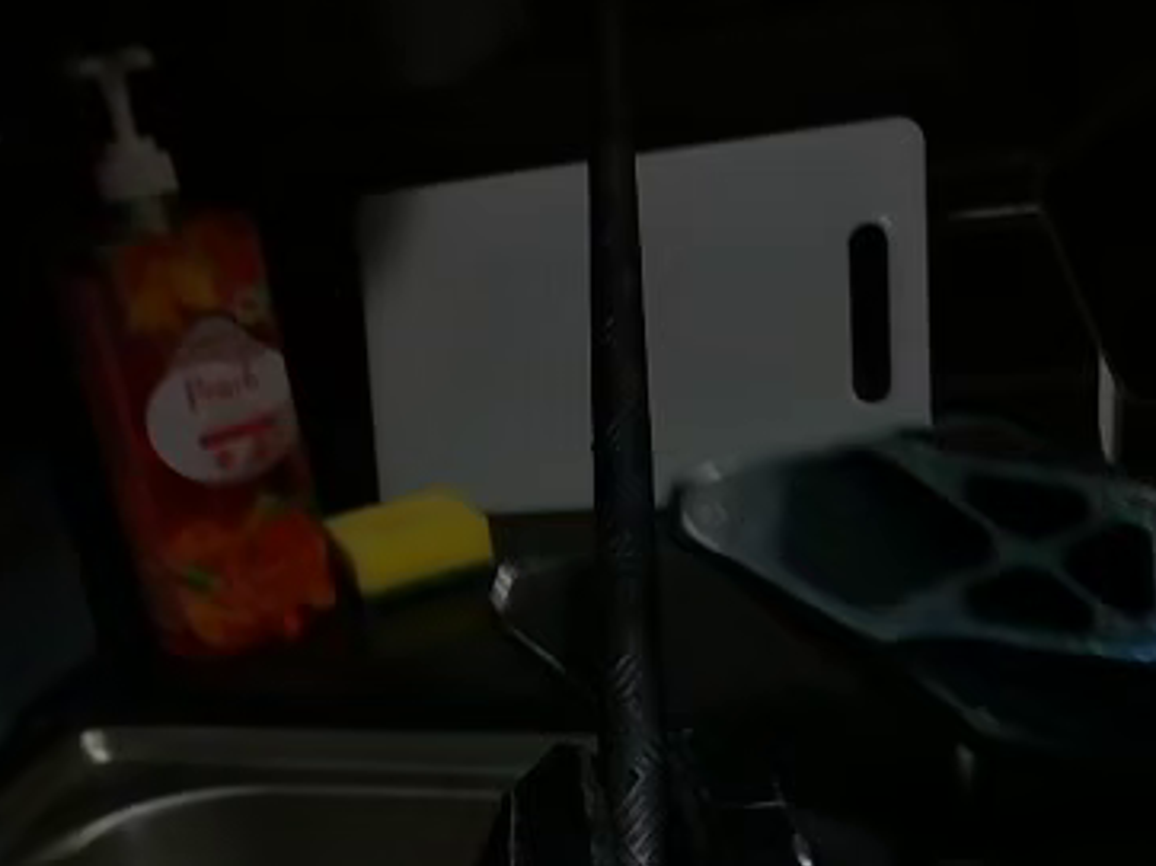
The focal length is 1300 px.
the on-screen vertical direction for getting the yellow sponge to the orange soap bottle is up
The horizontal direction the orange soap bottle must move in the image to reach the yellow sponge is right.
